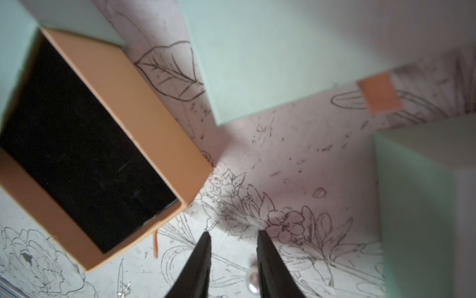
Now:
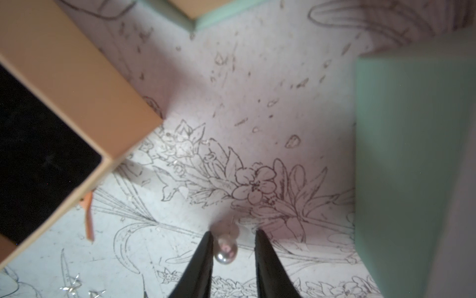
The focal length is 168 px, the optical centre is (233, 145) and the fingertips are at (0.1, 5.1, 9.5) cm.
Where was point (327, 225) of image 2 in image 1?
[355, 273]
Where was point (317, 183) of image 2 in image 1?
[343, 231]
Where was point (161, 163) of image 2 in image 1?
[208, 199]
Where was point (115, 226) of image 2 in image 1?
[165, 245]
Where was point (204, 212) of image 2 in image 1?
[239, 244]
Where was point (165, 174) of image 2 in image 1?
[210, 209]
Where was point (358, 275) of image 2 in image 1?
out of view
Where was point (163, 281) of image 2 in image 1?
out of view
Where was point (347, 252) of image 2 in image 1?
out of view
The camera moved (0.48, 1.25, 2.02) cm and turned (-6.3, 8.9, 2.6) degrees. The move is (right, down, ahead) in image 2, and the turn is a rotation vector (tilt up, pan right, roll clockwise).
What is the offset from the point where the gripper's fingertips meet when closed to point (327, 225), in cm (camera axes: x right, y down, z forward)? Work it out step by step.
Same point in image 1: (355, 273)
Lens distortion: small
Corrected for the turn = (355, 273) rotated by (6.3, -8.9, -2.6) degrees = (317, 232)
Disparity in x = 317 − 327 = -10 px
Pixels from centre = 317 − 233 = 84 px
Depth = (focal length × move right − pixels from centre × move ahead) ÷ disparity = (168 × 0.48 − 84 × 2.02) ÷ (-10) = (80.64 − 169.68) ÷ (-10) = -89.04 ÷ (-10) = 8.9 cm
Right of the camera ≈ 5.0 cm
Down from the camera ≈ 4.0 cm
Offset = (right, down, depth) − fingertips = (5.0, 4.0, 8.9) − (0.1, 5.1, 9.5) = (4.9, -1.1, -0.6) cm
Is that point where the fingertips would close? maybe
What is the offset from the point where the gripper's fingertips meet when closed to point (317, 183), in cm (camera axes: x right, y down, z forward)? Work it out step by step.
Same point in image 1: (343, 231)
Lens distortion: small, but non-square pixels can throw off triangulation
Depth by eye ≈ 8.1 cm
Right of the camera = (x − centre x) × depth ÷ focal length = (317 − 233) × 8.1 ÷ 168 = 4.0 cm
Down from the camera = (y − centre y) × depth ÷ focal length = (183 − 145) × 8.1 ÷ 168 = 1.8 cm
Offset = (right, down, depth) − fingertips = (4.0, 1.8, 8.1) − (0.1, 5.1, 9.5) = (3.9, -3.3, -1.4) cm
Is that point where the fingertips would close? no
